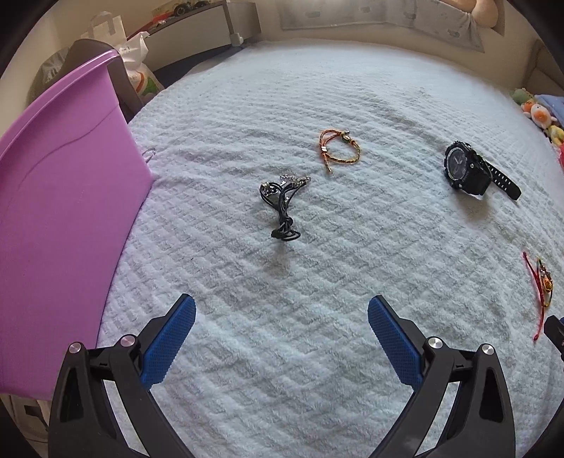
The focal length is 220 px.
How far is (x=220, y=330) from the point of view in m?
0.14

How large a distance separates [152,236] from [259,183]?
127mm

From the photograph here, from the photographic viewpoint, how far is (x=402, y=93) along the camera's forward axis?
0.31 metres

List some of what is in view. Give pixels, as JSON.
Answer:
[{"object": "orange braided bracelet", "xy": [339, 148]}, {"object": "black watch", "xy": [472, 171]}, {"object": "black cord necklace", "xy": [281, 208]}, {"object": "purple plastic box", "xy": [60, 218]}]

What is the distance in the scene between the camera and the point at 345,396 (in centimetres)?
10.7

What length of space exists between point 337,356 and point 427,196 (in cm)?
17.2

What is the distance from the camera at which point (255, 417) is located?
0.10 meters

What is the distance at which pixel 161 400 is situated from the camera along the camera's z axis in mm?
112

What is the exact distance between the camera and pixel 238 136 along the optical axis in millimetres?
267

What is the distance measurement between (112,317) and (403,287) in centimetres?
26.1

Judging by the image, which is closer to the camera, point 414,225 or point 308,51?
point 414,225

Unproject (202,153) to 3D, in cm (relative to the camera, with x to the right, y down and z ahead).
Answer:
(-10.6, -11.0, 25.8)

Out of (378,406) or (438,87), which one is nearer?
(378,406)

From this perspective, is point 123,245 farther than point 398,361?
Yes

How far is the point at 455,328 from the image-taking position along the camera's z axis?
113 millimetres

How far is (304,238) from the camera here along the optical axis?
174 mm

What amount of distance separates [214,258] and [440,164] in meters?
0.28

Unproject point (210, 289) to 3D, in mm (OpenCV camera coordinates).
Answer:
(-56, 42, 160)
